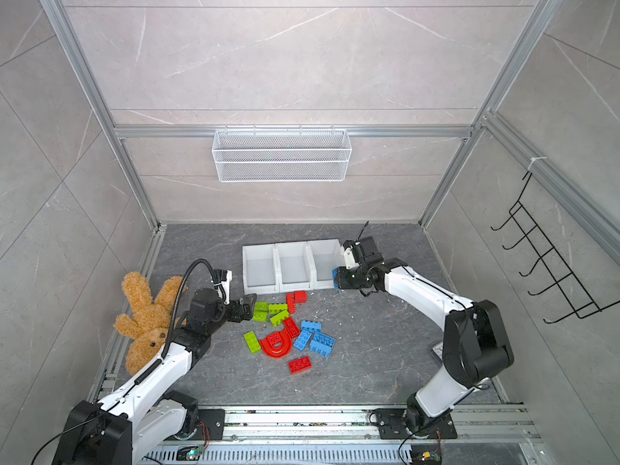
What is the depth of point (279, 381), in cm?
82.4
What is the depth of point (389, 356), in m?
0.874
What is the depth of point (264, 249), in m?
1.050
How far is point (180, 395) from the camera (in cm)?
68.1
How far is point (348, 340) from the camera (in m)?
0.904
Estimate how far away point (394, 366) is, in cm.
85.0
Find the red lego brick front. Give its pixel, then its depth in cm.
(302, 363), 83.5 cm
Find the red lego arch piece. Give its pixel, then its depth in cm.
(277, 346), 88.7 cm
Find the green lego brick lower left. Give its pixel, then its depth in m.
(258, 316), 0.945 m
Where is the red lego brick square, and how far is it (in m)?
(299, 296), 0.968 m
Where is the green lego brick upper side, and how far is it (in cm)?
(272, 309), 94.4 cm
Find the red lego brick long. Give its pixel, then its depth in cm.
(290, 301), 96.5 cm
